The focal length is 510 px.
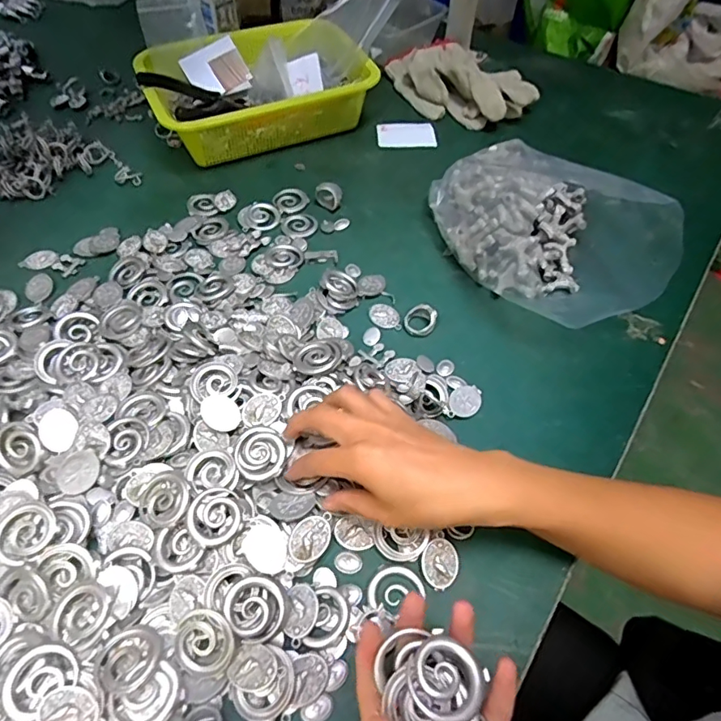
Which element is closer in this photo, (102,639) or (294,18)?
(102,639)

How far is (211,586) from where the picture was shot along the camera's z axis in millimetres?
326

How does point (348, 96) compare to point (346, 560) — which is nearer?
point (346, 560)

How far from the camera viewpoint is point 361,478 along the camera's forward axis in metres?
0.316

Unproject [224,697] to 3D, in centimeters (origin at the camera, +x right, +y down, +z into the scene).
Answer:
(-8.2, 20.3, 30.8)

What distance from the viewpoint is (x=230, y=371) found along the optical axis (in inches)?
16.39

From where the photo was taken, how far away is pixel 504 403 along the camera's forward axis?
429 millimetres

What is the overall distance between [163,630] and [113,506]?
9.5 centimetres

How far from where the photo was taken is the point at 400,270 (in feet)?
1.718

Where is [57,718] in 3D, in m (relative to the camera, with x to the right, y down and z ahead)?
(-0.169, 0.200, 0.285)

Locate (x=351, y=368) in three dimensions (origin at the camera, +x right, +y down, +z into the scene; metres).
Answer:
(-0.007, 0.007, 0.439)

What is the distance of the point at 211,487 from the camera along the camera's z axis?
1.191 feet

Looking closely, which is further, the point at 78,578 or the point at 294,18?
the point at 294,18

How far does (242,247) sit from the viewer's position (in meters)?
0.537

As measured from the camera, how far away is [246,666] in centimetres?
30.8

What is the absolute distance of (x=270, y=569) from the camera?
336mm

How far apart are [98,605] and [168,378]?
172 mm

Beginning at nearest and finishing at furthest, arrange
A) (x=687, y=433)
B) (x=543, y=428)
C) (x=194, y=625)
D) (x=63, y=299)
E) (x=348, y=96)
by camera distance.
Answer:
(x=194, y=625), (x=543, y=428), (x=63, y=299), (x=348, y=96), (x=687, y=433)

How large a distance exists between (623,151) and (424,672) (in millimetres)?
693

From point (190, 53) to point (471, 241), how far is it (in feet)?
1.481

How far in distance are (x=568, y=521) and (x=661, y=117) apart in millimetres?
637

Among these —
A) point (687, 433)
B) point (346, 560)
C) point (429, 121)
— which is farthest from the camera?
point (687, 433)

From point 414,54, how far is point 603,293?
48.7 cm
